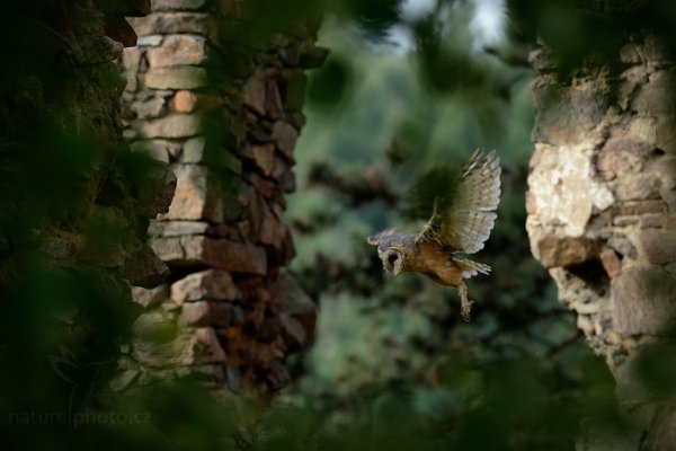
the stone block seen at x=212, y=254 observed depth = 4.740 meters.
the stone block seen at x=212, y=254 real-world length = 0.340 meters.
